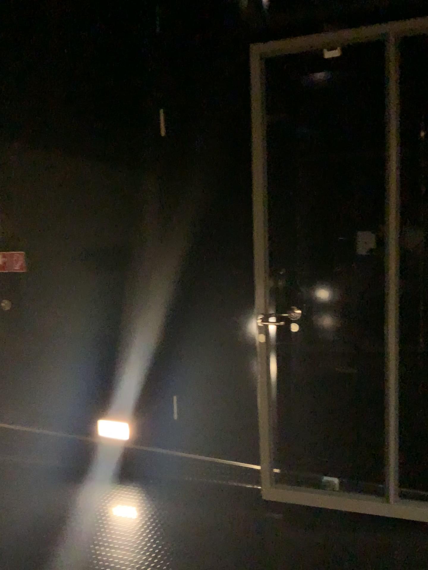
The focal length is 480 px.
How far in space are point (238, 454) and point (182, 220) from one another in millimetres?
1521

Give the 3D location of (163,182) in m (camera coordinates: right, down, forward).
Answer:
(-0.32, -0.62, 3.04)

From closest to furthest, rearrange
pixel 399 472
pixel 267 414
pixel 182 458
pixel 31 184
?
pixel 399 472, pixel 267 414, pixel 182 458, pixel 31 184

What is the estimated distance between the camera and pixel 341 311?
2.65 m

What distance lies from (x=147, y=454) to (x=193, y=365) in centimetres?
76

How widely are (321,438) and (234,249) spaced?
48.2 inches

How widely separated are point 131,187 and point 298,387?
166cm

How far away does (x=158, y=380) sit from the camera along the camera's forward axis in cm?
322

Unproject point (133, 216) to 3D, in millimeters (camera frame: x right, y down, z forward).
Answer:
(-521, -412, 3121)

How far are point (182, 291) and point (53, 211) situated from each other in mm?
1160

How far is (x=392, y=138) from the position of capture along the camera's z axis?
2334 millimetres

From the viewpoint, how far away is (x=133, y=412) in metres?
3.30

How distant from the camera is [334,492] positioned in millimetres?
2664

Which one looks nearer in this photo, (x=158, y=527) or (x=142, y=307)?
(x=158, y=527)

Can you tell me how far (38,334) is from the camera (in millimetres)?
3572

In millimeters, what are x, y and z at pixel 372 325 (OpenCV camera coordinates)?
(836, 244, 2498)

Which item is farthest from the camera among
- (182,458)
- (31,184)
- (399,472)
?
(31,184)

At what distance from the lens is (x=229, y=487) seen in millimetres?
2918

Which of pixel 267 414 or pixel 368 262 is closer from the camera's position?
pixel 368 262

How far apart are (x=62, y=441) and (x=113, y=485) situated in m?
0.67

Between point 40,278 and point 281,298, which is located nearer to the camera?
point 281,298

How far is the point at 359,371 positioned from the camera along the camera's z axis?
2.61m

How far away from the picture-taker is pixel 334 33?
2359 millimetres
